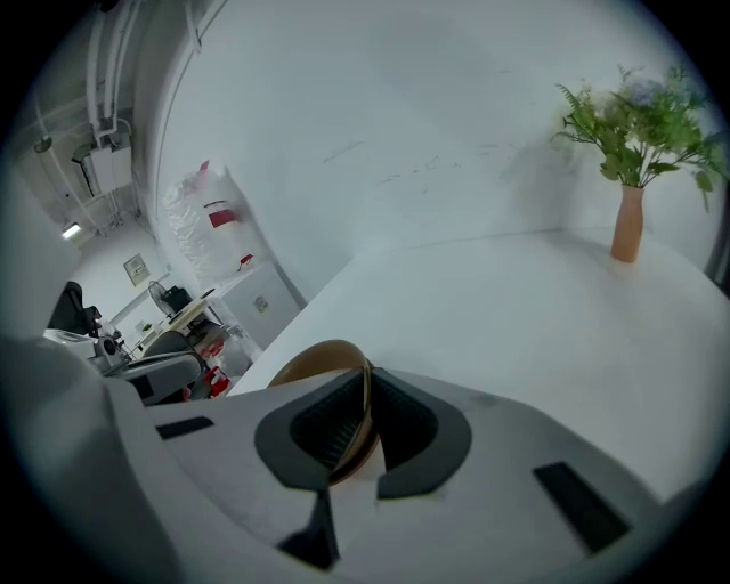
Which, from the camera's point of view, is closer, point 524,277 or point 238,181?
point 524,277

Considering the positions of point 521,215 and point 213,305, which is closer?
point 521,215

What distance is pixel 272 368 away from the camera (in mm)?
243

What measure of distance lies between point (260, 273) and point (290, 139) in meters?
0.54

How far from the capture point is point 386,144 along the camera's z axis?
340mm

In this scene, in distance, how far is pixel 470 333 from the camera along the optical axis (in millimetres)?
183

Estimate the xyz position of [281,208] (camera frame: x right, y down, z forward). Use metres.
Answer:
(-0.320, -0.290, 0.569)

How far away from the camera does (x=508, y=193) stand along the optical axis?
29.5cm

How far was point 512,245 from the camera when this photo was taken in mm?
300

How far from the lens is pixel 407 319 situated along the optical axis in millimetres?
242

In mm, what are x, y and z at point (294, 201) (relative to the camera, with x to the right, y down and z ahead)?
(-248, -291, 530)

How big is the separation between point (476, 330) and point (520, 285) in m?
0.12

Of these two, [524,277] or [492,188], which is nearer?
[524,277]

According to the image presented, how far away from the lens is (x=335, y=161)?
0.41 meters

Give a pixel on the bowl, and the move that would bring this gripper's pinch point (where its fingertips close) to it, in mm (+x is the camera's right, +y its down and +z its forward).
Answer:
(309, 358), offset (-47, 15, 43)

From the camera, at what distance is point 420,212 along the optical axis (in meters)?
0.41

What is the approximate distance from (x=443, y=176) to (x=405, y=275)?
0.817 ft

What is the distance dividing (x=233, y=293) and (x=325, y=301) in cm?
47.8
